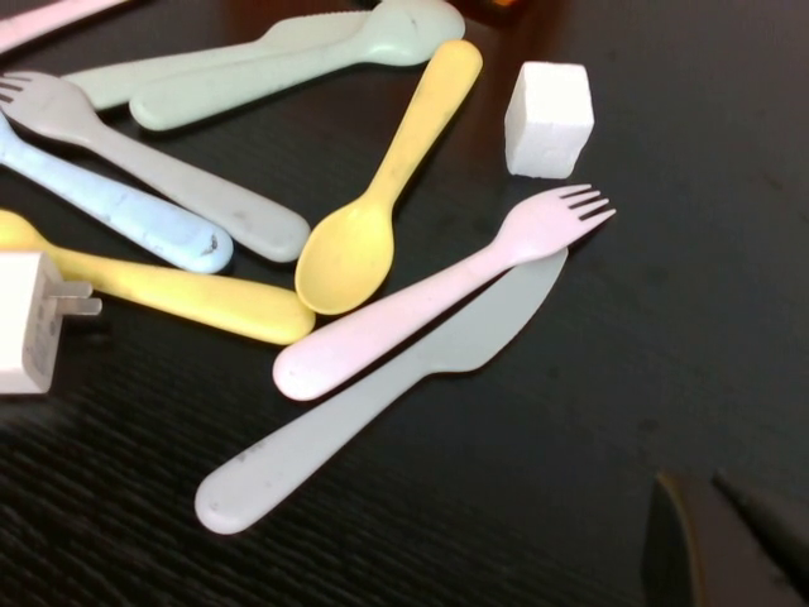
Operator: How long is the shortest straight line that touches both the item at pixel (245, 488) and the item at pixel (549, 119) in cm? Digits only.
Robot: 4
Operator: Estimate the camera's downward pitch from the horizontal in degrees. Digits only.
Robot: 61
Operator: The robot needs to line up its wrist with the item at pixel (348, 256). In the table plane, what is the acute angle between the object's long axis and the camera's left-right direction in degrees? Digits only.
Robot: 67
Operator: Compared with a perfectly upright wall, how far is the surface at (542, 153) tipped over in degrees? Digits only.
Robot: 3
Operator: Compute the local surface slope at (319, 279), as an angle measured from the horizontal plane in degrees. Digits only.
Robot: 2
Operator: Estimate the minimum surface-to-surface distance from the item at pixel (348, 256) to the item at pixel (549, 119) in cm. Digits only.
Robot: 2
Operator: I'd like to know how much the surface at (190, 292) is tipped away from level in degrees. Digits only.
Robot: 5
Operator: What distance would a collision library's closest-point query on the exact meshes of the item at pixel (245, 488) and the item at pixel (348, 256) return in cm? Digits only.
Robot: 2
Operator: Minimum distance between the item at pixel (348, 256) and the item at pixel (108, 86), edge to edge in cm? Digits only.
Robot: 4
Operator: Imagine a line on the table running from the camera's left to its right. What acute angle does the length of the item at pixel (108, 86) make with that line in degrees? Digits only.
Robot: 26
